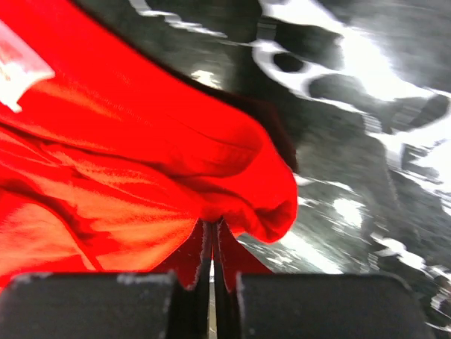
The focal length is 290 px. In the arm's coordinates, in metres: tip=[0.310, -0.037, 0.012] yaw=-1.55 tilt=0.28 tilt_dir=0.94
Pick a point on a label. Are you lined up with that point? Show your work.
Label: pixel (7, 56)
Going straight down, the gripper lands at: (213, 214)
Gap right in the picture ≈ -0.075 m
Gap up in the picture ≈ 0.078 m
Picture right, in the arm's axes = (cos(yaw), sin(yaw)) = (cos(-1.55), sin(-1.55)) = (0.021, -1.000)
Picture up, in the arm's axes = (-sin(yaw), cos(yaw)) = (1.000, 0.021)
Move = gap right × picture right + gap up × picture up = -0.075 × (0.021, -1.000) + 0.078 × (1.000, 0.021) = (0.076, 0.077) m
Goal = tip + move = (0.310, -0.037) + (0.076, 0.077) = (0.386, 0.040) m
Length of the move = √(0.076² + 0.077²) = 0.108 m
Lined up (within 0.02 m)? 0.108 ≥ 0.02, so no
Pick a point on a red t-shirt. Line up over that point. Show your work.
Red t-shirt: pixel (272, 201)
Going straight down, the gripper lands at: (213, 214)
Gap right in the picture ≈ 0.028 m
Gap up in the picture ≈ 0.016 m
Picture right, in the arm's axes = (cos(yaw), sin(yaw)) = (cos(-1.55), sin(-1.55)) = (0.021, -1.000)
Picture up, in the arm's axes = (-sin(yaw), cos(yaw)) = (1.000, 0.021)
Move = gap right × picture right + gap up × picture up = 0.028 × (0.021, -1.000) + 0.016 × (1.000, 0.021) = (0.017, -0.028) m
Goal = tip + move = (0.310, -0.037) + (0.017, -0.028) = (0.327, -0.065) m
Length of the move = √(0.017² + (-0.028)²) = 0.033 m
Lined up to begin with (within 0.02 m)? 0.033 ≥ 0.02, so no
